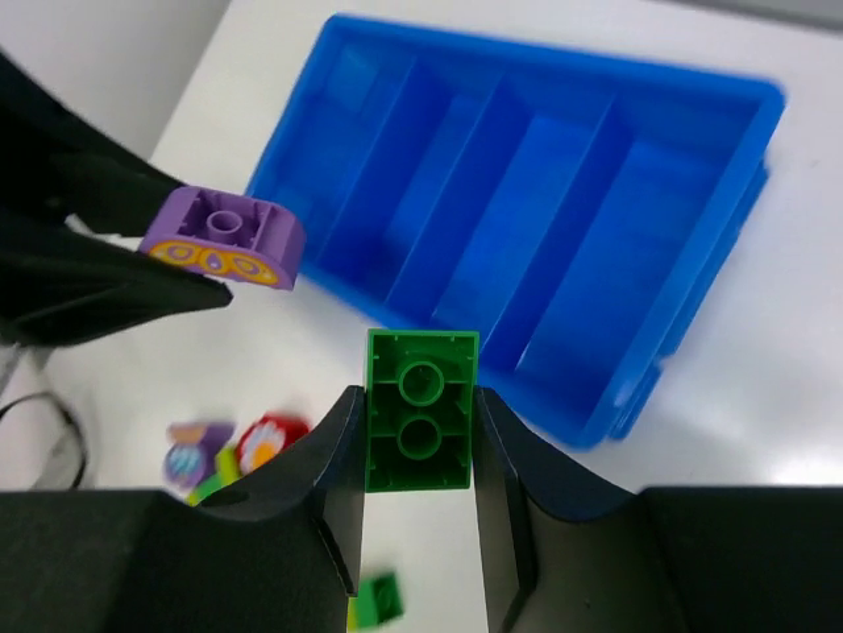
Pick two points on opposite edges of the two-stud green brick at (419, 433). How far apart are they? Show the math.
True size ≈ 4.6 cm
Edges: (418, 489), (422, 331)
Apparent size = √((422 - 418)² + (489 - 331)²) = 158 px
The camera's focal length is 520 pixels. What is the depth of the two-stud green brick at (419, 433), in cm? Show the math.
Distance = focal length · true size / apparent size = 520 · 4.6 / 158 = 15.1 cm
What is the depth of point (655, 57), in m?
0.36
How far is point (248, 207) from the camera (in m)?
0.22
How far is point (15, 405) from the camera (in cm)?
75.0
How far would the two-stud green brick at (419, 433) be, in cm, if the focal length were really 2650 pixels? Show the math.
Distance = focal length · true size / apparent size = 2650 · 4.6 / 158 = 77.2 cm
